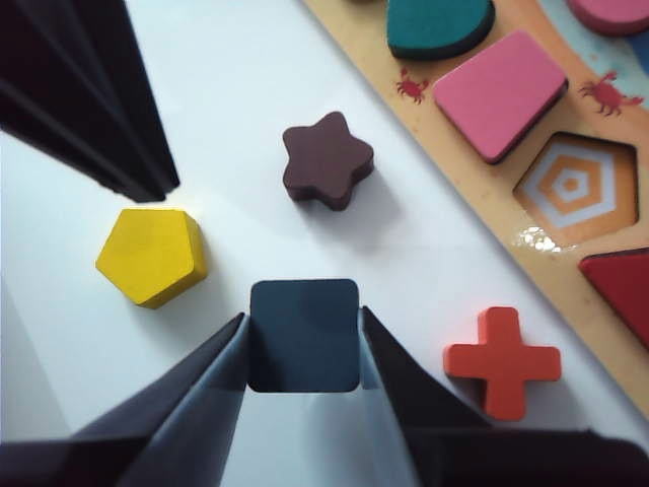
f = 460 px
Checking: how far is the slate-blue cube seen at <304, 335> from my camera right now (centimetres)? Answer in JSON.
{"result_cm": 11.3}
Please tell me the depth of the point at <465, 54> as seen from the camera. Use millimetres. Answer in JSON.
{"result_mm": 169}
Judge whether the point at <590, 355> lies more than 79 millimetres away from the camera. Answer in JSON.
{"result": true}
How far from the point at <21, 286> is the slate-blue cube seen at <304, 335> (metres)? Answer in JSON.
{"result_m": 0.130}
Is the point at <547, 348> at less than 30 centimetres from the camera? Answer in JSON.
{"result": true}
